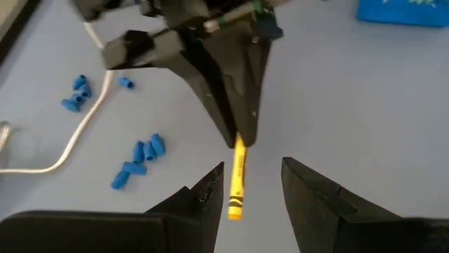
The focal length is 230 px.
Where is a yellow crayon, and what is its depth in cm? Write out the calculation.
Pixel: (237, 179)
Edges: (234, 219), (242, 140)
Apparent size = sqrt((242 - 234)**2 + (219 - 140)**2) = 79 px
True size ~ 5.2 cm
Depth = focal length * true size / apparent size = 230 * 5.2 / 79 = 15.1 cm
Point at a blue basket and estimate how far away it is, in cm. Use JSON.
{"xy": [418, 13], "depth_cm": 23.1}
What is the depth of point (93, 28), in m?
0.347
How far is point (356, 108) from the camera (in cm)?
23.2
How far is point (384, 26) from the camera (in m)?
0.258
